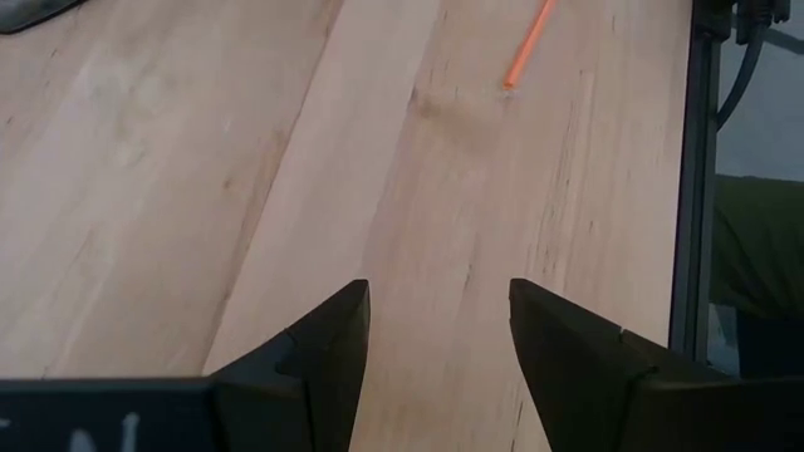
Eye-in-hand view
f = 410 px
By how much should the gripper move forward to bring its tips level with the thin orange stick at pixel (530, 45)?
14.5 centimeters

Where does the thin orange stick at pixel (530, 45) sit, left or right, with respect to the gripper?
right

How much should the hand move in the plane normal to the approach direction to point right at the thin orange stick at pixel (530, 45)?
5.7 centimeters to the right, 7.4 centimeters up

